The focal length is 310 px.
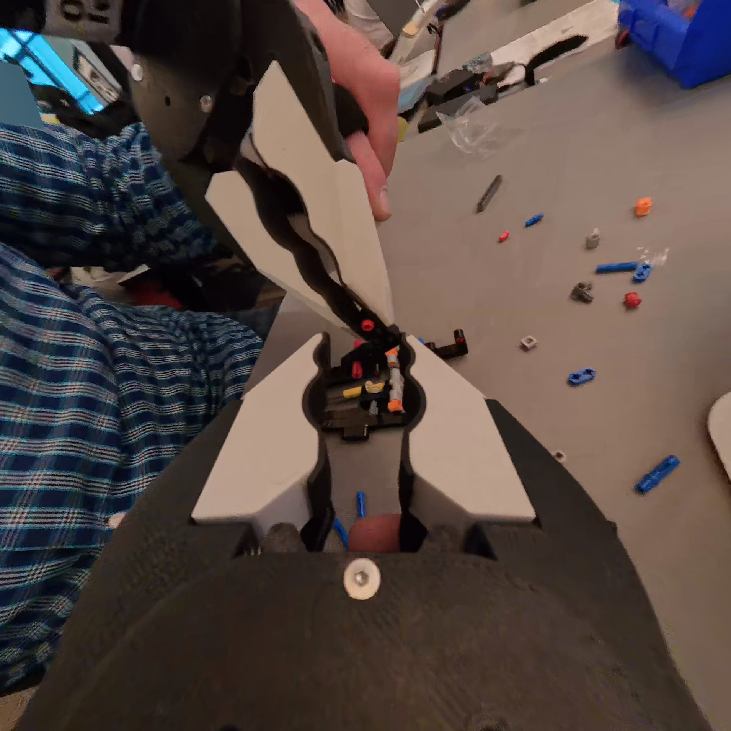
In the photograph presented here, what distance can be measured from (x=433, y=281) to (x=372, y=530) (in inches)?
9.04

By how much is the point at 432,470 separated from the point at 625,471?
0.156 metres

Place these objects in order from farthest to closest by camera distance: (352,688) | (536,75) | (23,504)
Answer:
(536,75)
(23,504)
(352,688)

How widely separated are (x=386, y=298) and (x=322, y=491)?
3.30 inches

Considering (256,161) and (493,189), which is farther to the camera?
(493,189)

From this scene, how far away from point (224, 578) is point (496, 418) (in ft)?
0.237

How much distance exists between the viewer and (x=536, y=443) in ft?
0.260

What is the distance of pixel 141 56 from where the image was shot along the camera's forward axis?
0.130 meters

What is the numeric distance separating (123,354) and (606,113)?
56.1 centimetres

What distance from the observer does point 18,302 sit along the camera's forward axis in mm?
225

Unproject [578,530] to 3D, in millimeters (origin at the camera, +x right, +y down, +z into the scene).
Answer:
(42, 32, 60)

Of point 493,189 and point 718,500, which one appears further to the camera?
point 493,189

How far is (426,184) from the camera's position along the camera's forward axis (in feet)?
1.397

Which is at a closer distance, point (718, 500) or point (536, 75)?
point (718, 500)

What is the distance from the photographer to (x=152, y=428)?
0.809ft

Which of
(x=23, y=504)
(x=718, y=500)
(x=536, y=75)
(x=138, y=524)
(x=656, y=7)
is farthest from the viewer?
(x=536, y=75)

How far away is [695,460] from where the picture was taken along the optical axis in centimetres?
15.4

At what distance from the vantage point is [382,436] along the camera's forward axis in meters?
0.235

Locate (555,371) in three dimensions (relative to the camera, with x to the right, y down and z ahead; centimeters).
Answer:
(12.9, 0.4, 20.8)

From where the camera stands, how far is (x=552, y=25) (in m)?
0.606

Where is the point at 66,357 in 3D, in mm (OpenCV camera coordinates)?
(-218, -6, 226)

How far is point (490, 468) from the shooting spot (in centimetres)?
7.2
